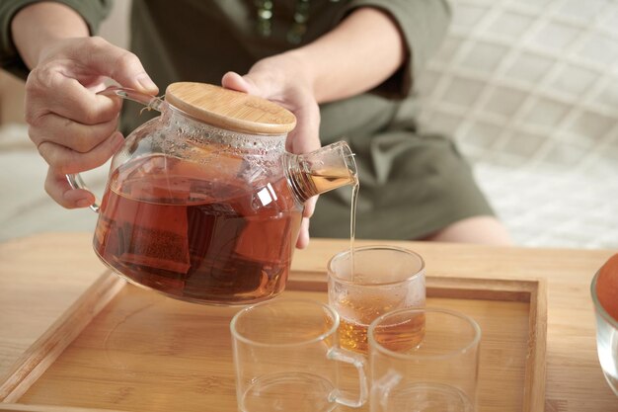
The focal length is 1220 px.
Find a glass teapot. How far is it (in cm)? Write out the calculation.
Pixel: (209, 196)
Edges: (95, 249), (344, 142)
Size in pixels = √((344 − 95)² + (249 − 142)²) = 271 px
Actual size ≈ 17.6 cm
Distance from the camera = focal length × actual size ÷ size in pixels = 1220 × 17.6 ÷ 271 = 79.2 cm
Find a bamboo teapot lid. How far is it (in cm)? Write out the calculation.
Pixel: (230, 109)
Edges: (165, 92), (294, 125)
Size in pixels = √((294 − 165)² + (125 − 92)²) = 133 px
Actual size ≈ 8.5 cm
Distance from the camera = focal length × actual size ÷ size in pixels = 1220 × 8.5 ÷ 133 = 78.0 cm
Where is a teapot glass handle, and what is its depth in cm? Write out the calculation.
Pixel: (123, 95)
Edges: (81, 188), (137, 91)
Size in pixels = √((137 − 81)² + (188 − 91)²) = 112 px
Actual size ≈ 7.5 cm
Distance from the camera = focal length × actual size ÷ size in pixels = 1220 × 7.5 ÷ 112 = 81.7 cm
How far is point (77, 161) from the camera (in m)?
0.87
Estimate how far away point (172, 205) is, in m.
0.78
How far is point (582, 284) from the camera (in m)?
0.96
